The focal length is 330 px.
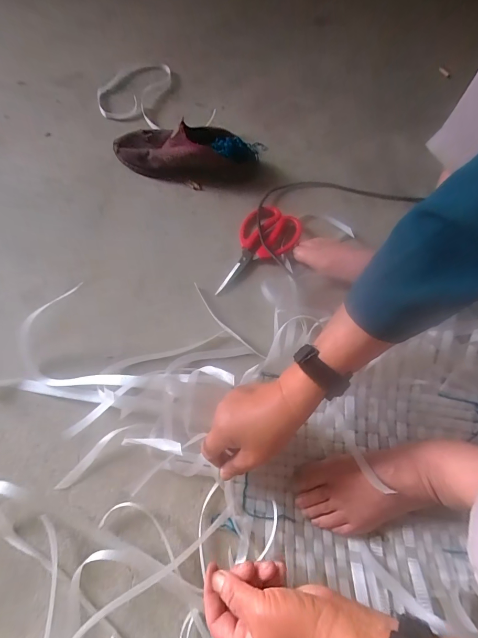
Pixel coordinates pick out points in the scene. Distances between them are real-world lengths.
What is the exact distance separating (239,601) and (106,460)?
19.9 centimetres

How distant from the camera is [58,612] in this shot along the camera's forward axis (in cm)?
32.1

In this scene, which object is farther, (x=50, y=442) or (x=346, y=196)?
(x=346, y=196)

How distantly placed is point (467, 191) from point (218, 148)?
42.3cm

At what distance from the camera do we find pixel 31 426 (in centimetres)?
39.3

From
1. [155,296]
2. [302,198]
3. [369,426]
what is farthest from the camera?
[302,198]

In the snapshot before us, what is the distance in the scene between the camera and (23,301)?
1.518 ft

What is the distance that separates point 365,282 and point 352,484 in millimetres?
232

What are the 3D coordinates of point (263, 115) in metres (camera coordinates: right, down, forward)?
(0.051, -0.423, 0.683)

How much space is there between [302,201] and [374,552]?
52.9 centimetres

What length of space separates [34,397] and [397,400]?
18.61 inches

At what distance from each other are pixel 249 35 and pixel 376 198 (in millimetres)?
478

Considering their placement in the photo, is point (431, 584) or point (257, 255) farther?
point (257, 255)

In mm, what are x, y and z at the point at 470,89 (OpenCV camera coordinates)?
(260, -257, 368)

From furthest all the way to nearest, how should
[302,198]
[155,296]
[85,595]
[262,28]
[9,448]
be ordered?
[262,28] > [302,198] > [155,296] > [9,448] > [85,595]

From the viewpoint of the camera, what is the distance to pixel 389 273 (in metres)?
0.276

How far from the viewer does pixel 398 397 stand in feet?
1.491

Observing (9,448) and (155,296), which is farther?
(155,296)

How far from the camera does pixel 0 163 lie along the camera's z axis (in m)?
0.560

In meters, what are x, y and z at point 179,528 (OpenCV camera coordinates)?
(-0.065, 0.229, 0.359)

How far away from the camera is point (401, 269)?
0.887ft

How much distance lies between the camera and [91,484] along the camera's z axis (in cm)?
37.1

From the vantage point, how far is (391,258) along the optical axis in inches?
10.90
